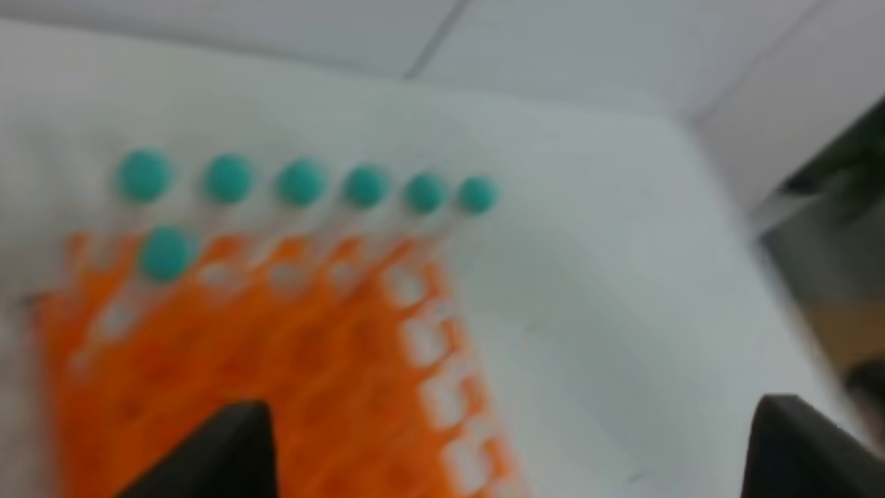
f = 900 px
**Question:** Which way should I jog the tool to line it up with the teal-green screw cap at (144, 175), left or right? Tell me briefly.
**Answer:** Easy: left.

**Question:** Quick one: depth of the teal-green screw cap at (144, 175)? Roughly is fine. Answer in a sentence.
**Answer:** The camera is 39 centimeters from the teal-green screw cap at (144, 175).

